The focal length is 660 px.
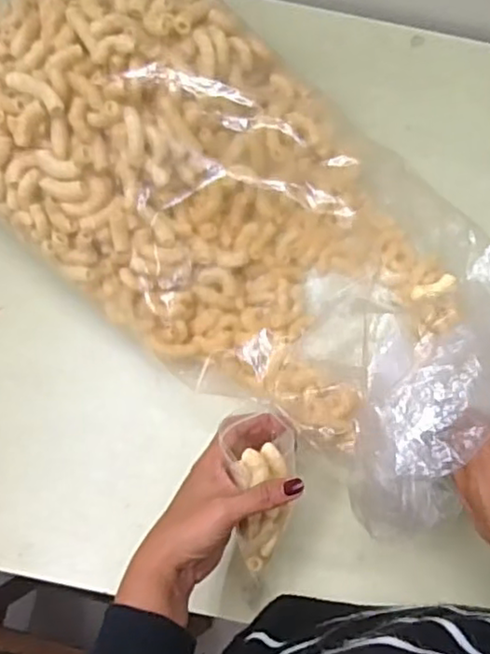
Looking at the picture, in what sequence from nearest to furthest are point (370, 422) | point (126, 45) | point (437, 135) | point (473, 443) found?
point (473, 443), point (370, 422), point (126, 45), point (437, 135)

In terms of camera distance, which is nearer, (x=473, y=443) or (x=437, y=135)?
(x=473, y=443)

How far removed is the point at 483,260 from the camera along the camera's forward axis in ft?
1.671

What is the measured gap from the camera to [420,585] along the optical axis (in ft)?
1.809

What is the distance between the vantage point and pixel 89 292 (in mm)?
580

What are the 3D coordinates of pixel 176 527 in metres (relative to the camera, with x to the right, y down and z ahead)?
(-0.047, 0.142, 0.457)

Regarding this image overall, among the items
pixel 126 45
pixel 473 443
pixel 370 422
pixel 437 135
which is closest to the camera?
pixel 473 443

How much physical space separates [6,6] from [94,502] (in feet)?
1.347

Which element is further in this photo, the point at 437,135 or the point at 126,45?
the point at 437,135

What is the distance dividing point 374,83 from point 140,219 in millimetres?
286

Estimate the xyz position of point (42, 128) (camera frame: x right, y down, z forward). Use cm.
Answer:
(-15.4, -15.1, 55.8)

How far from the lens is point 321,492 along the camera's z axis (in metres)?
0.566

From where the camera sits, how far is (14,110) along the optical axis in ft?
1.807

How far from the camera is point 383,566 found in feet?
1.841

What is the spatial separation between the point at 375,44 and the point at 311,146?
0.173m

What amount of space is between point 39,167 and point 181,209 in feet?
0.378

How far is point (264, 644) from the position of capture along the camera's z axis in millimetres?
481

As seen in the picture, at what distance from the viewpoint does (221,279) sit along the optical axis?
602mm

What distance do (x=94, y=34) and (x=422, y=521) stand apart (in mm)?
444

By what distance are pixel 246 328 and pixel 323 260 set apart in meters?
0.099

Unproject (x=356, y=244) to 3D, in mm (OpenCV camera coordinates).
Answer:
(109, -76, 630)

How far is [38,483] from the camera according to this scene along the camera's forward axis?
62.1cm
